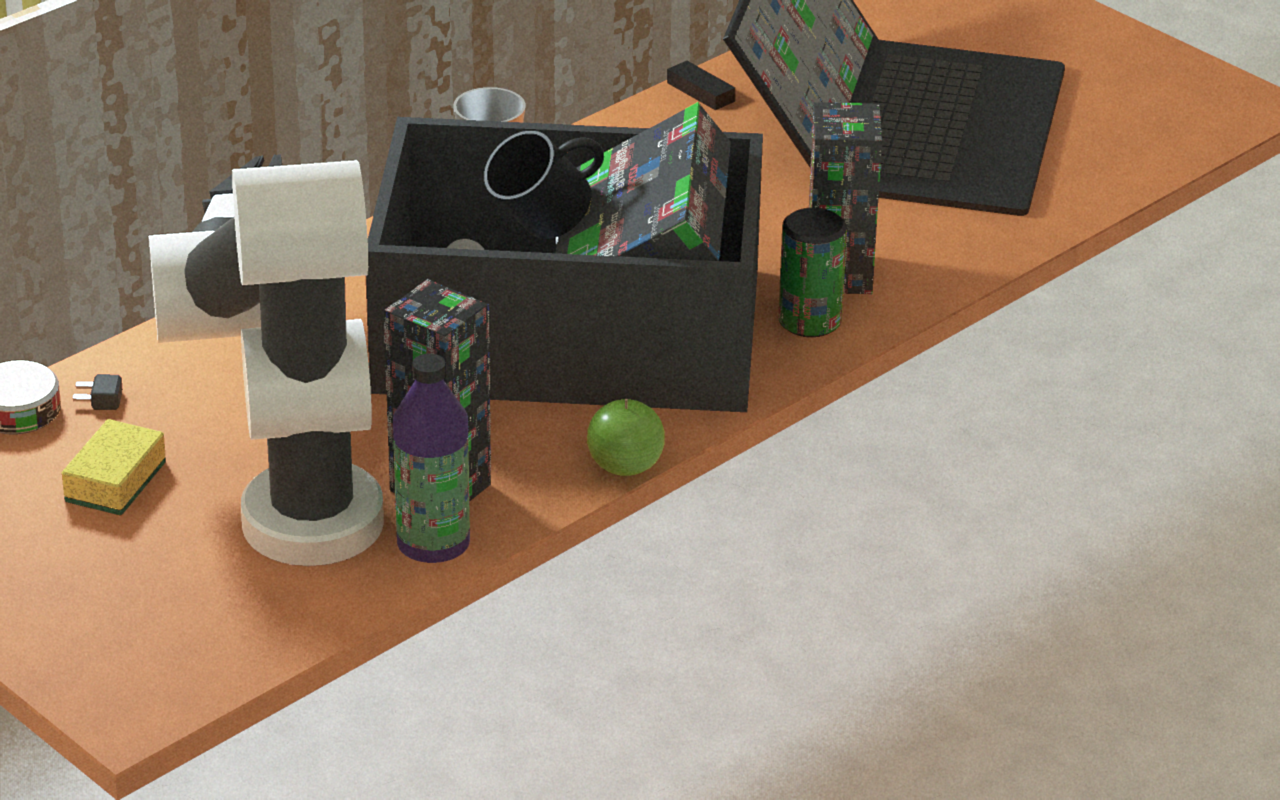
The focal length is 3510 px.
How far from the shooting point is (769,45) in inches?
151.58

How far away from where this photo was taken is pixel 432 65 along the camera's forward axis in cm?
427.1

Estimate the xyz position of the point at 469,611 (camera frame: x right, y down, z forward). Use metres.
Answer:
(-0.210, 0.261, 4.328)

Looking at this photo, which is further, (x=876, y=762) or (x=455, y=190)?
(x=876, y=762)

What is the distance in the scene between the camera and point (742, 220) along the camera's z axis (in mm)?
3672

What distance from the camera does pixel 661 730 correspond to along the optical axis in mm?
4149

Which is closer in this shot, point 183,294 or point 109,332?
point 183,294

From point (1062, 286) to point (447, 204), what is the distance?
1494mm

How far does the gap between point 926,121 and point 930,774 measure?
763mm

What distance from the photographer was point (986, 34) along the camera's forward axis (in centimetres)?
415.1

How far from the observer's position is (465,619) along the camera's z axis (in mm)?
4315

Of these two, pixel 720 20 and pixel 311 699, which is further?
pixel 720 20

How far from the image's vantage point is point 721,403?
3.505 m

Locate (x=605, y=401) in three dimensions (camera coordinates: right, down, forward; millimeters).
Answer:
(-35, 2, 3514)

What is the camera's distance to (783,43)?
3.883 metres

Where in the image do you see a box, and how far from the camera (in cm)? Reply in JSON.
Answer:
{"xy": [658, 194], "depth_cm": 347.6}

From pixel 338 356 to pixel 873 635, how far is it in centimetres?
127.8

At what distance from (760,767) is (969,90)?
32.37 inches

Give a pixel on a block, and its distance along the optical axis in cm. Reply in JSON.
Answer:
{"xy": [701, 85], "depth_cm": 400.6}
